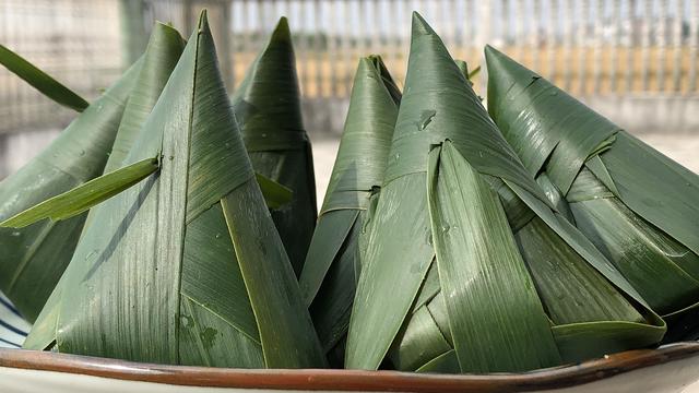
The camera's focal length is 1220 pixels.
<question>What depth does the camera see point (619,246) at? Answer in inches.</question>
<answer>It's about 14.9 inches away.</answer>
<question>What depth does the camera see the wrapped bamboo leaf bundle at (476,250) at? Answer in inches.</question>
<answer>It's about 13.3 inches away.</answer>
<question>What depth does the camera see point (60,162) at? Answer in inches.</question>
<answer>It's about 17.5 inches away.</answer>
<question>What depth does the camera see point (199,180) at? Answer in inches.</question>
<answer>It's about 13.8 inches away.</answer>
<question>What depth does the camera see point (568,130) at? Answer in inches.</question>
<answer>It's about 15.9 inches away.</answer>
